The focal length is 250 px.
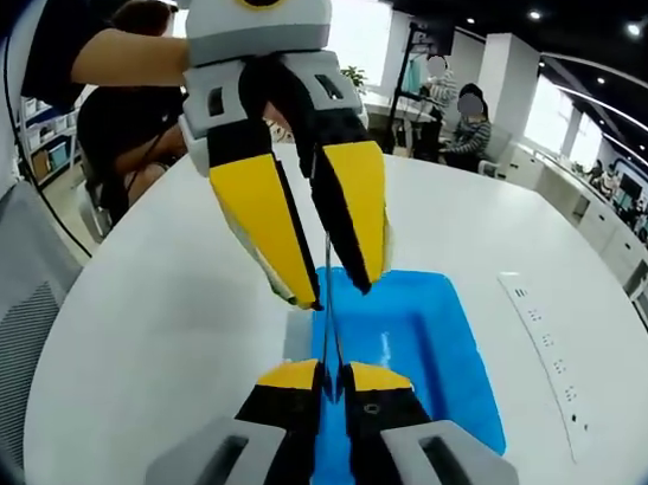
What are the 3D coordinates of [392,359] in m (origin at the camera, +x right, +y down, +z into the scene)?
(0.057, 0.098, 0.189)

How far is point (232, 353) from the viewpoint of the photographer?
181mm

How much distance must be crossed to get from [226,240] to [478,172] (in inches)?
77.48

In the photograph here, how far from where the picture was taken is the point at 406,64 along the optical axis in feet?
4.343

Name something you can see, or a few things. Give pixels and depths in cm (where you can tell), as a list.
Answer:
- smooth white table (145, 315): 19.1 cm
- thin metal tweezers (328, 329)
- glossy blue rectangular container (434, 350): 19.1 cm

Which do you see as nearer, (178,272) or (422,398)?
(422,398)

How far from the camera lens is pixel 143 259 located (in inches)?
9.69

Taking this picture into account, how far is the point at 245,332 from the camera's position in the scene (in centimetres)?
19.9

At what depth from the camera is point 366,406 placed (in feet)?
0.224

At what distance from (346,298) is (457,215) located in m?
0.314

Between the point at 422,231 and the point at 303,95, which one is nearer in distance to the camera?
the point at 303,95

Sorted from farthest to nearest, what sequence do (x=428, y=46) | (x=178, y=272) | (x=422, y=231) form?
(x=428, y=46), (x=422, y=231), (x=178, y=272)

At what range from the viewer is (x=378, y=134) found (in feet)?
7.809

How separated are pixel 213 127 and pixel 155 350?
19.3 cm

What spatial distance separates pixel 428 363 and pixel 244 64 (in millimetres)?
250

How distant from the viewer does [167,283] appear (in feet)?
0.743

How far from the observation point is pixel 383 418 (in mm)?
61

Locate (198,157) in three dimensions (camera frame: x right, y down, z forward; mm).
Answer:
(-47, -32, 82)
